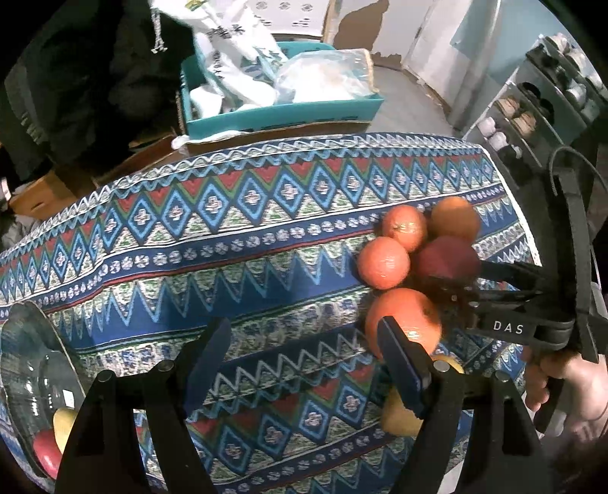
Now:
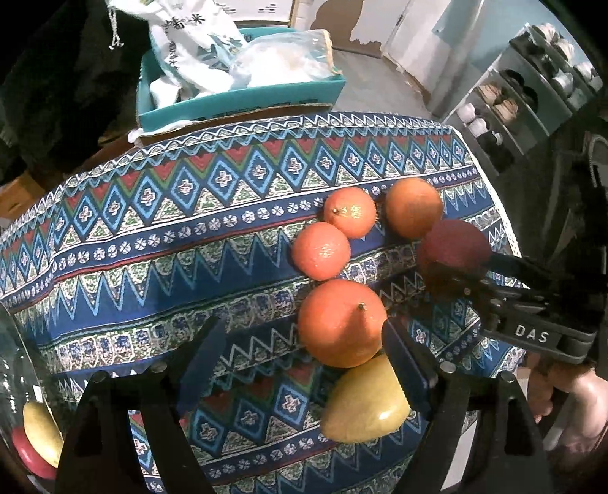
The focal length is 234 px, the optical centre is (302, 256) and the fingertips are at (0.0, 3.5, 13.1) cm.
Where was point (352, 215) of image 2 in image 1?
[410, 231]
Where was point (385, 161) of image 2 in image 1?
[427, 180]
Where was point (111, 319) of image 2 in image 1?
[174, 326]
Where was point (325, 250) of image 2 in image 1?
[391, 262]
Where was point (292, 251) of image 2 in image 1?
[357, 262]
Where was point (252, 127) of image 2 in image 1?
[312, 143]
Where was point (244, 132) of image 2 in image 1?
[306, 148]
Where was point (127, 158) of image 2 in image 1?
[187, 164]
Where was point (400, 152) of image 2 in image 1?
[439, 171]
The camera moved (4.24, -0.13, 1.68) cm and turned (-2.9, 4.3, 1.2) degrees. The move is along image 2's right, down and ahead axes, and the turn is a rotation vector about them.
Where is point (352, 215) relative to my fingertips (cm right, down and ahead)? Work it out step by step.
Match in image 1: (410, 231)
Lens distortion: too large to triangulate
Estimated depth ≈ 18.8 cm
Right of the camera ≈ 4.2 cm
Down from the camera ≈ -3.4 cm
Offset = (right, down, depth) - fingertips = (4.2, -3.4, 18.8) - (0.0, 3.5, 13.1) = (4.2, -6.9, 5.7) cm
Between the fingers? no
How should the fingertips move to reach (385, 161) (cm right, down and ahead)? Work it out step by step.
Match in image 1: (427, 180)
Lens distortion: too large to triangulate
Estimated depth ≈ 26.0 cm
Right of the camera ≈ 10.3 cm
Down from the camera ≈ -11.8 cm
Offset = (right, down, depth) - fingertips = (10.3, -11.8, 26.0) - (0.0, 3.5, 13.1) = (10.3, -15.3, 12.9) cm
Between the fingers? no
